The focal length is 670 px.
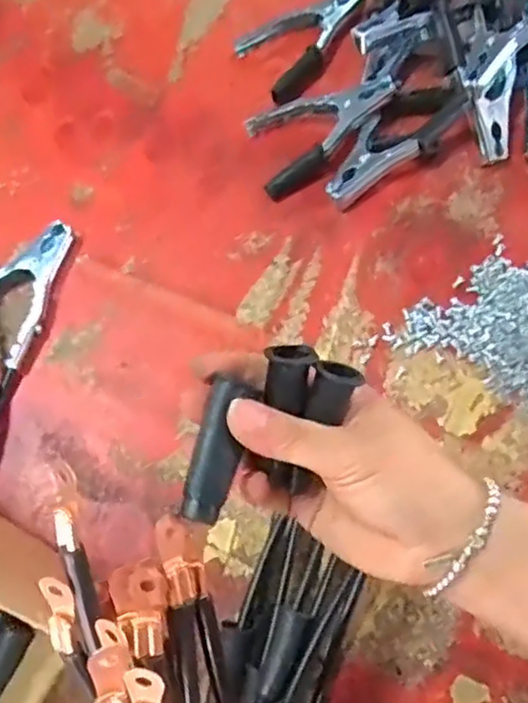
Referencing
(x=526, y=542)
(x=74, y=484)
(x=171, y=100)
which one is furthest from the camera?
(x=171, y=100)

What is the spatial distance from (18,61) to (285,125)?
0.279m

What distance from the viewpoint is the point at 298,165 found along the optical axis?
0.623 meters

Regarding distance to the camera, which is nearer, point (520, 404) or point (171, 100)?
point (520, 404)

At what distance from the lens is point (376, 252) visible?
614 mm

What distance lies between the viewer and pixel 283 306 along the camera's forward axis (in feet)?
1.952

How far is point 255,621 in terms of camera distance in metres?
0.493

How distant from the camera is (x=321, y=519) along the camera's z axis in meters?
0.309

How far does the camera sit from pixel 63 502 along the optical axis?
0.547 metres

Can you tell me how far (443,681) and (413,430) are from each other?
1.013 ft

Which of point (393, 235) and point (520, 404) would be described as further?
point (393, 235)

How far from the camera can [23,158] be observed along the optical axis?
25.75 inches

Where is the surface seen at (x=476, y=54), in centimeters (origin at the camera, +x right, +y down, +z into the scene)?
(19.0, -26.5, 61.1)

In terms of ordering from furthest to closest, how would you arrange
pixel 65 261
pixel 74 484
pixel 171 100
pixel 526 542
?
pixel 171 100, pixel 65 261, pixel 74 484, pixel 526 542

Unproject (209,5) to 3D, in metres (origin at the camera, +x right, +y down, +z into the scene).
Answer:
(-0.056, -0.359, 0.712)

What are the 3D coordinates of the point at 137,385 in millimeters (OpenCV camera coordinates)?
(-110, 30, 581)

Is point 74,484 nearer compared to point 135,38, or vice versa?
point 74,484

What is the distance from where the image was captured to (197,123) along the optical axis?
661 millimetres

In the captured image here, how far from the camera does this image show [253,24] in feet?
2.295

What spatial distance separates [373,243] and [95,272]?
255 millimetres

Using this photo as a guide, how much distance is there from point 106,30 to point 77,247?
246 mm

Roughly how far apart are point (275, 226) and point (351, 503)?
1.273 ft

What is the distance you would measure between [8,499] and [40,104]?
38.4cm
